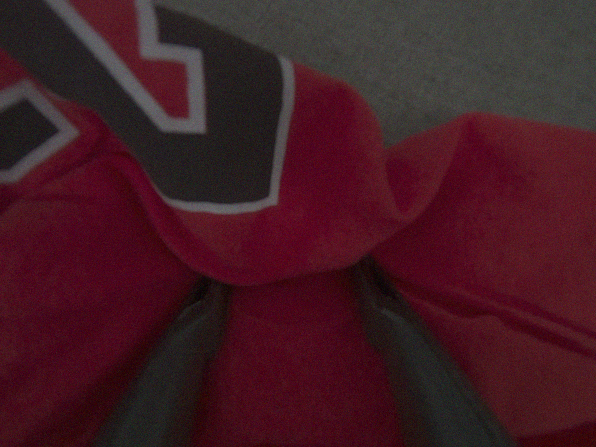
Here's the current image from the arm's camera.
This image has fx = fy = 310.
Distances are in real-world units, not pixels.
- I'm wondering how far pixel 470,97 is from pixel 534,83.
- 20 mm
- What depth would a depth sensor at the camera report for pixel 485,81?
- 93 mm
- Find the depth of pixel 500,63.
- 94 mm
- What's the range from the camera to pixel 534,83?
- 91 mm
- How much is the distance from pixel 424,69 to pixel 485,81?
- 19 mm
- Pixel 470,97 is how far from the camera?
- 92 mm
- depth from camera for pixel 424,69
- 96 mm
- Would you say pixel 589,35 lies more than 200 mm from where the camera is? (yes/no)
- no
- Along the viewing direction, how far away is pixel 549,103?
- 89 mm
